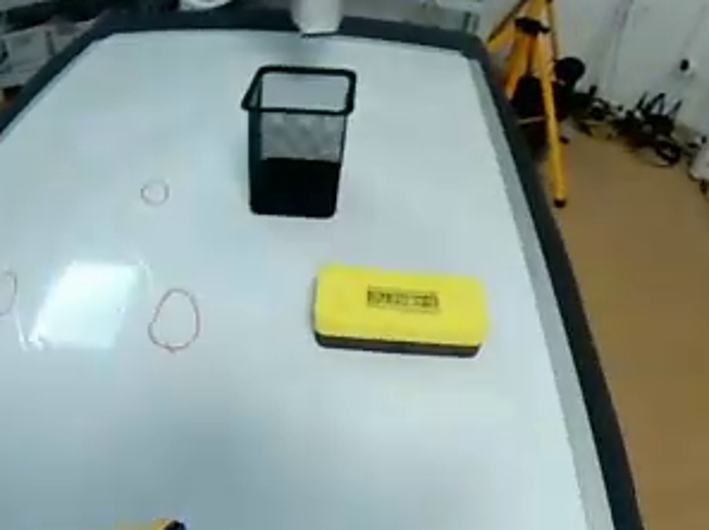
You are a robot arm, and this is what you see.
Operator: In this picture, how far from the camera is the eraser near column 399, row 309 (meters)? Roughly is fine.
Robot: 0.31 m
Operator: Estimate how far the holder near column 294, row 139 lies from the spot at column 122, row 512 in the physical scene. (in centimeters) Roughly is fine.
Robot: 26 cm
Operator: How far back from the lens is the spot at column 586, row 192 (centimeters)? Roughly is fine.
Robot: 185 cm
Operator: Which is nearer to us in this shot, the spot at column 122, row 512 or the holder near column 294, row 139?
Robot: the spot at column 122, row 512
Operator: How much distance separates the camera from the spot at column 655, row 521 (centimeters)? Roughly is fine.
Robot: 94 cm
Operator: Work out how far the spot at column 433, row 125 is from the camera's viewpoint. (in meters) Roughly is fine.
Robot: 0.52 m
